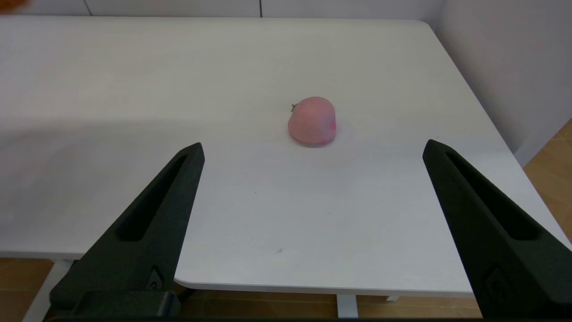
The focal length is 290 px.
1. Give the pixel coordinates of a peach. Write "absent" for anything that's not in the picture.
(x=313, y=121)
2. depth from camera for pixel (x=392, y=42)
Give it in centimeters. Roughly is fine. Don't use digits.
Fifty-five centimetres.
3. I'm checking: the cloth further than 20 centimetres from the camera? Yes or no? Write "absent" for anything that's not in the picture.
absent
